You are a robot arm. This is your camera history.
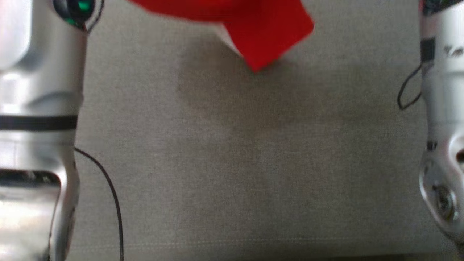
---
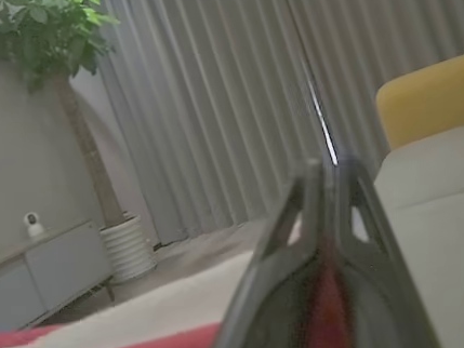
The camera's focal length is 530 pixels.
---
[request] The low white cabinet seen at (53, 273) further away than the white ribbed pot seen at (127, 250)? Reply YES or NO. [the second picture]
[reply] NO.
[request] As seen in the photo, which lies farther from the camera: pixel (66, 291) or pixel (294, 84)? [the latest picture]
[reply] Pixel (294, 84) is the farther one.
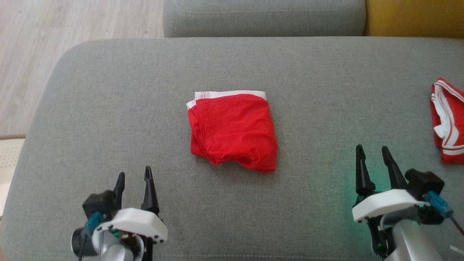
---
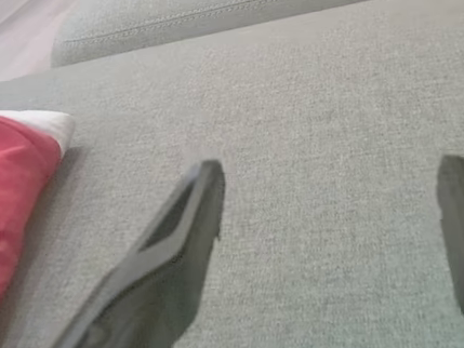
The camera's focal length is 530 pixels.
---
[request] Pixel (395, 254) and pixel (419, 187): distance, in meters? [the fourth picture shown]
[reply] I'd say 0.03 metres.
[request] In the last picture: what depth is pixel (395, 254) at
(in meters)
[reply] Its depth is about 0.18 metres.
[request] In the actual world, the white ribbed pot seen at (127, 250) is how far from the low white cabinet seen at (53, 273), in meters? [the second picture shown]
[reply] Estimated: 0.68 metres.
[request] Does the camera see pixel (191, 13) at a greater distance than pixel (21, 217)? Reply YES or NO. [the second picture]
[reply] YES.
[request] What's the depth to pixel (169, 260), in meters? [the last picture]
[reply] Roughly 0.09 metres from the viewpoint.
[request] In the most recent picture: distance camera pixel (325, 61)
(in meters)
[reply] Estimated at 0.30 metres.
